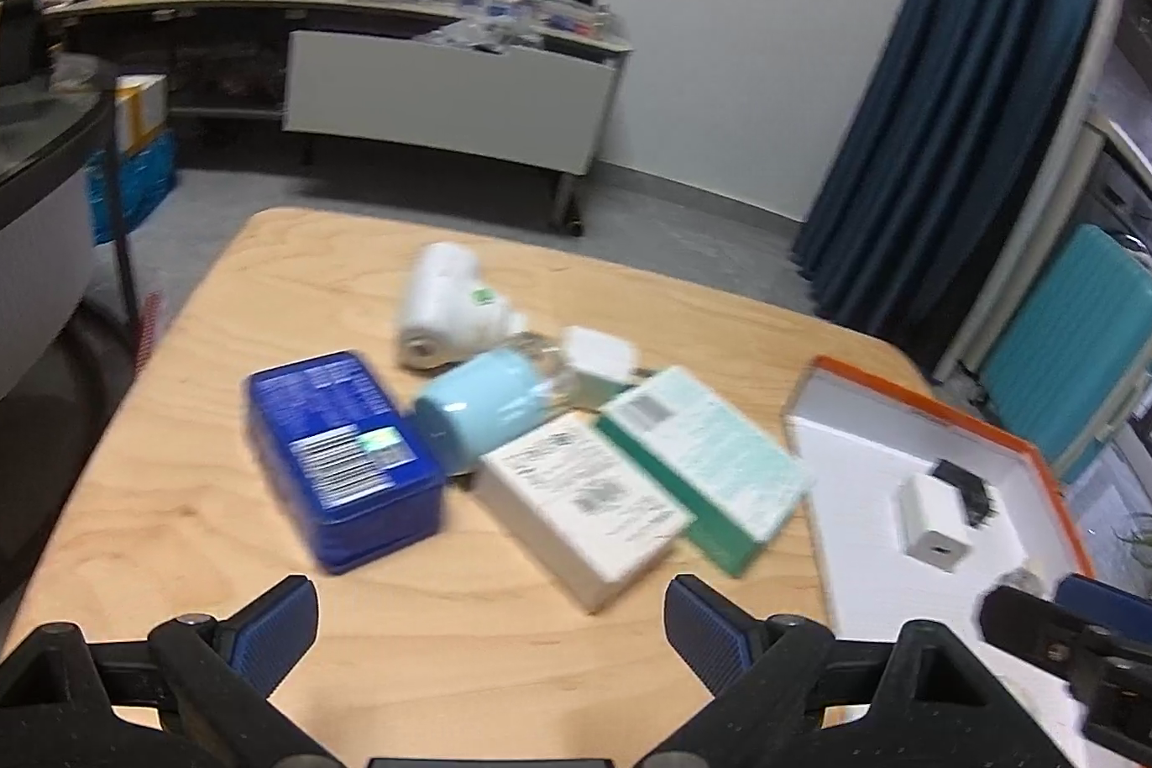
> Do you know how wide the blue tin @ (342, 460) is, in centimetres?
5.6
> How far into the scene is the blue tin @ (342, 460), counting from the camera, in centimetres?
21.5
